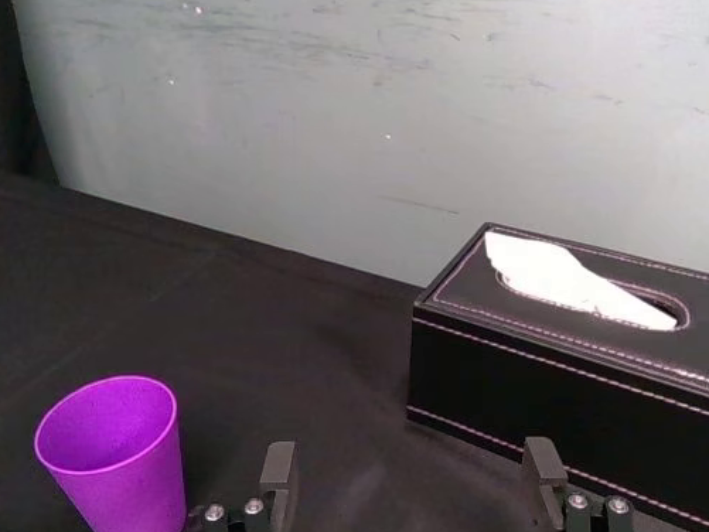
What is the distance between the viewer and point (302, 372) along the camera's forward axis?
41.8 cm

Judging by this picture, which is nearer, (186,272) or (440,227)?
(186,272)

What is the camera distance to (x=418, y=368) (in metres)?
0.35

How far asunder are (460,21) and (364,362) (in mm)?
435

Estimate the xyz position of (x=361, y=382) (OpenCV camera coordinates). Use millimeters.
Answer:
(5, 86, 407)

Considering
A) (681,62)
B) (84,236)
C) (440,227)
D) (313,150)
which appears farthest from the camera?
(313,150)

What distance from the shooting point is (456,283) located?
1.133ft

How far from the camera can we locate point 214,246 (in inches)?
23.15

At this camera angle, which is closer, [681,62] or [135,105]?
[681,62]

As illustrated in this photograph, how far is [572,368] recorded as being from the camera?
289 mm

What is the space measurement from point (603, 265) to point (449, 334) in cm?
12.3

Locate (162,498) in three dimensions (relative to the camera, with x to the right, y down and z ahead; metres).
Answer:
(-0.096, 0.116, 0.276)

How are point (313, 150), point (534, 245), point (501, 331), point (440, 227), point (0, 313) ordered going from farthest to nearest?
point (313, 150), point (440, 227), point (0, 313), point (534, 245), point (501, 331)

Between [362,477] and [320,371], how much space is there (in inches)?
4.05

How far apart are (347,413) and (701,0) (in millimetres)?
506

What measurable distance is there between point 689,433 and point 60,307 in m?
0.49

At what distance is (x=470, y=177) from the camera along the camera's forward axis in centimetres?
72.8

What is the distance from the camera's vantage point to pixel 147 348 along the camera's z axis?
1.461ft

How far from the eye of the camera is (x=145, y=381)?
0.30 meters

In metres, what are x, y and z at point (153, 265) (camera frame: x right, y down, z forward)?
(-0.198, 0.000, 0.558)

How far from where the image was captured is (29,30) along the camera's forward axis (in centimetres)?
105.9

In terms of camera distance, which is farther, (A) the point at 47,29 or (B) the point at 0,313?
(A) the point at 47,29

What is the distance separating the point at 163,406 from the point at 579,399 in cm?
22.3
